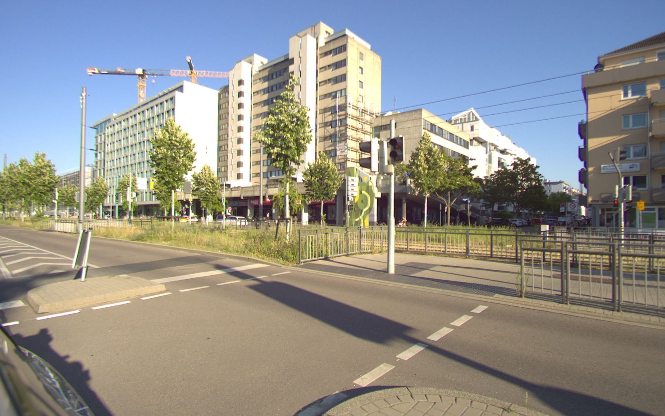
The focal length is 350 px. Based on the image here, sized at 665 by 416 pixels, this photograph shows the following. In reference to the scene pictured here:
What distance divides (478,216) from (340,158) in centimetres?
2808

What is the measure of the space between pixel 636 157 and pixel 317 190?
29.3 metres

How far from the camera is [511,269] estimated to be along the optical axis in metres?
8.66

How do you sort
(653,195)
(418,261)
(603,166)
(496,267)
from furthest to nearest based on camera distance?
(603,166), (653,195), (418,261), (496,267)

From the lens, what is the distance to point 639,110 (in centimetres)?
3123

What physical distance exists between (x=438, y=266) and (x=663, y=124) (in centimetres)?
3329

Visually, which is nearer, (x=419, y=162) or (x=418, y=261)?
(x=418, y=261)

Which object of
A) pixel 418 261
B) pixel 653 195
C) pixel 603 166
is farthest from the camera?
pixel 603 166

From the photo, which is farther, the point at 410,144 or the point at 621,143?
the point at 410,144

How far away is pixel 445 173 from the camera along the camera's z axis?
22082 millimetres

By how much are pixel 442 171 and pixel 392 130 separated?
49.4ft

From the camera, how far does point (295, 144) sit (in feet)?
41.7

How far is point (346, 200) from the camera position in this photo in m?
48.6

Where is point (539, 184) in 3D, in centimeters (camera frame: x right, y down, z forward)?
(4280, -438, 6987)

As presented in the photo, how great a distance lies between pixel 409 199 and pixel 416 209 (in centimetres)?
1293

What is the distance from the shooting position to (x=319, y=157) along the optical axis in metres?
28.1

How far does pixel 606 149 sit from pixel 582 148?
846 cm

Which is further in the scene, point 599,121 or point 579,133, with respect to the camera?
point 579,133

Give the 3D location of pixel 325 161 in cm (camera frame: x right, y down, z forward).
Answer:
(-18, -362, 2808)

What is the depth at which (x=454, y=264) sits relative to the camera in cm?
968

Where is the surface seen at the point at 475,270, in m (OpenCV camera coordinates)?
(3.60, 1.51, 8.41)

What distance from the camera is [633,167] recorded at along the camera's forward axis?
3127 cm

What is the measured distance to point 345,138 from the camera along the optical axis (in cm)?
6485
